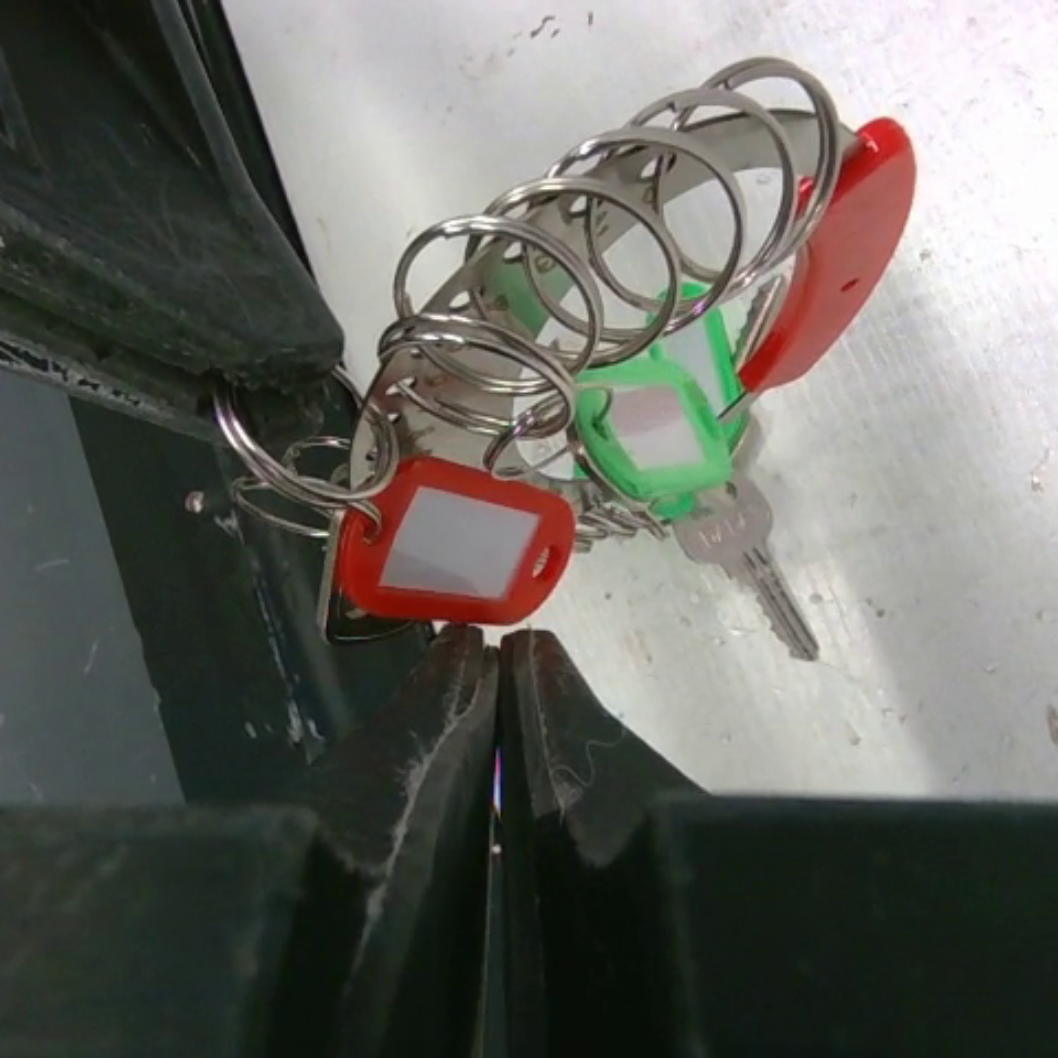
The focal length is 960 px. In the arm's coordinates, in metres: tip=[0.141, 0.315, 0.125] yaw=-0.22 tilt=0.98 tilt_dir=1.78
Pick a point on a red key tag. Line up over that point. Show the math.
Red key tag: pixel (461, 560)
Going straight down, the gripper lands at: (748, 590)
Offset right in the image ≈ 0.008 m (as if seen from straight overhead; perspective puts the point's pixel left of the landing spot)
Offset up in the image ≈ 0.014 m
Image right, in the arm's axes = (cos(yaw), sin(yaw)) = (cos(-0.22), sin(-0.22)) = (0.976, -0.218)
Image up, in the arm's axes = (-sin(yaw), cos(yaw)) = (0.218, 0.976)
Move = offset right × image right + offset up × image up = 0.008 × (0.976, -0.218) + 0.014 × (0.218, 0.976) = (0.011, 0.012) m
Target = tip + move = (0.141, 0.315) + (0.011, 0.012) = (0.152, 0.327) m
Length of the move = √(0.011² + 0.012²) = 0.016 m
Lined up before the move (within 0.02 m)? 0.016 < 0.02, so yes
